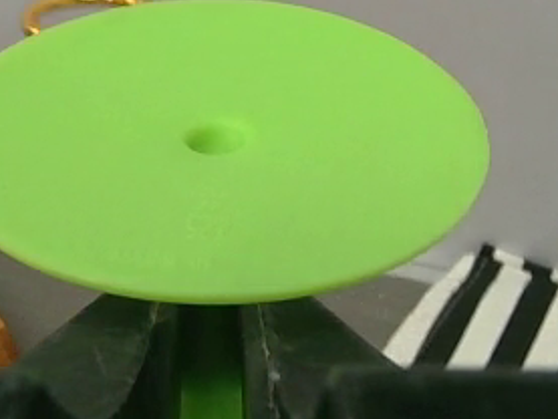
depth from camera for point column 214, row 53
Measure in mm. Roughly 126 millimetres.
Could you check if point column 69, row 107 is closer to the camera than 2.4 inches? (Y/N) N
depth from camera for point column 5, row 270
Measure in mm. About 617 millimetres.
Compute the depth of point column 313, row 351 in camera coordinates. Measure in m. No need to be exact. About 0.09 metres from the camera.
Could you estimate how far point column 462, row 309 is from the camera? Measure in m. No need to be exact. Approximately 0.51 metres.
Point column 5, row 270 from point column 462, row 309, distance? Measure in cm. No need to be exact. roughly 35 centimetres
